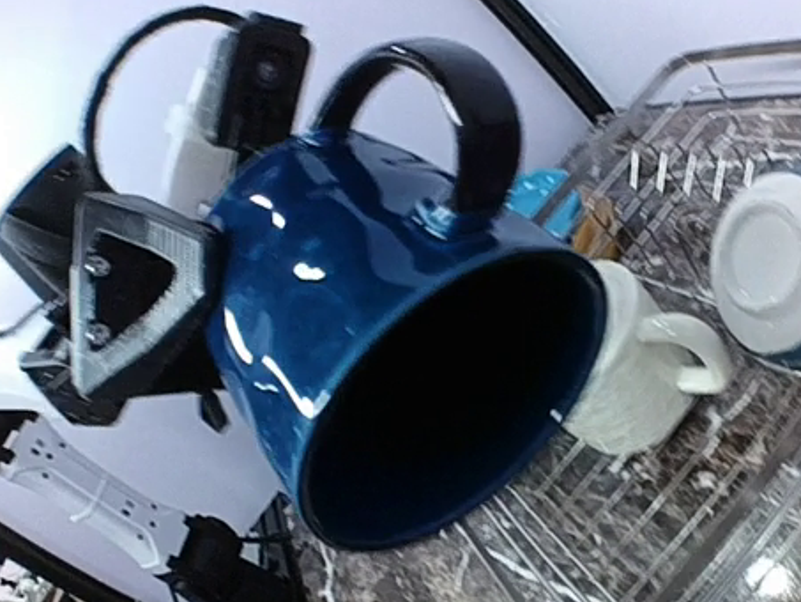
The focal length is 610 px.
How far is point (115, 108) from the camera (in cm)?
59.3
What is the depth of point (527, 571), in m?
0.416
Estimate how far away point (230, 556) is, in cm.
56.7
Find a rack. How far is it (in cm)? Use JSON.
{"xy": [628, 560], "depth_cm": 36.0}
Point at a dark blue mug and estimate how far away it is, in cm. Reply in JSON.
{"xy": [349, 232], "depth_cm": 12.1}
